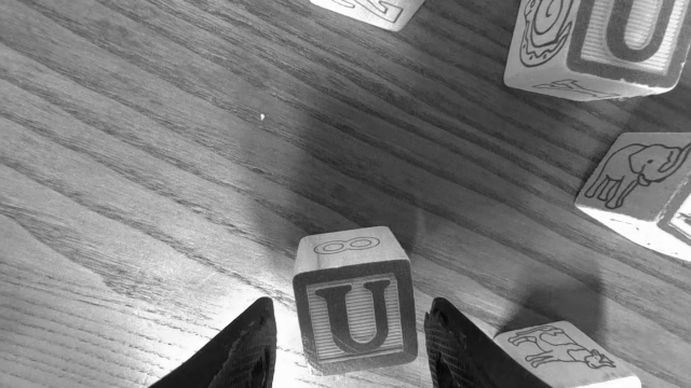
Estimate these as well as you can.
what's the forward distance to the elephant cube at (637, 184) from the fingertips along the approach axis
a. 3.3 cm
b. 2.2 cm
b
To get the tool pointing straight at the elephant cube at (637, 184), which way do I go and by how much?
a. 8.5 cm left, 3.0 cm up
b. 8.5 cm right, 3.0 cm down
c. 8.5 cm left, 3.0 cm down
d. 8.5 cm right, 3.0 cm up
d
